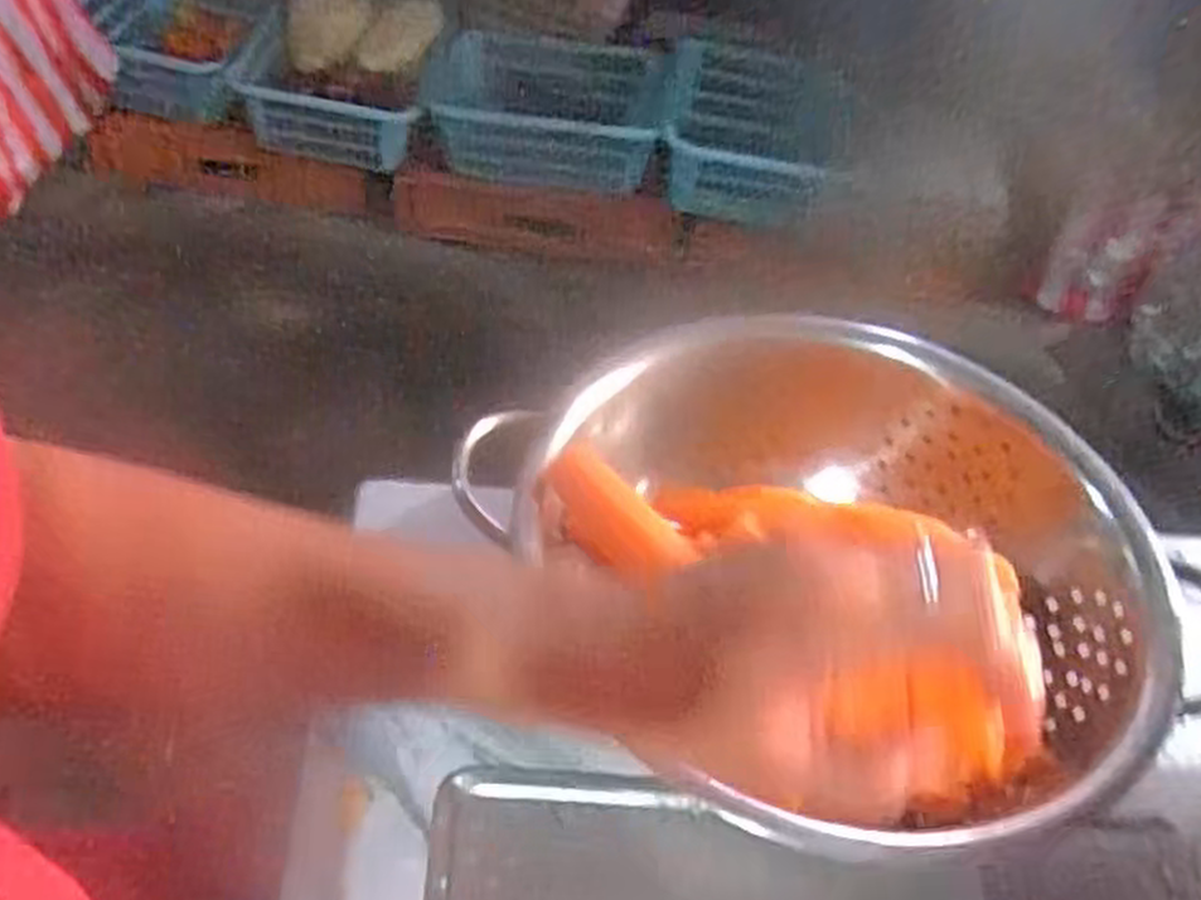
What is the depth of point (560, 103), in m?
1.584
